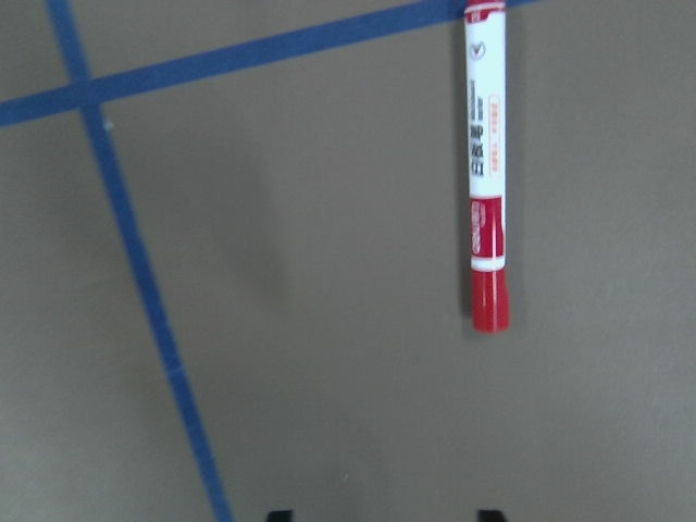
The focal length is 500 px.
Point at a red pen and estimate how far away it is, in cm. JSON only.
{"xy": [484, 15], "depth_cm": 21.0}
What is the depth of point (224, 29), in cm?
21.8
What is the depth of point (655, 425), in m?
0.269
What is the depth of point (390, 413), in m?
0.274
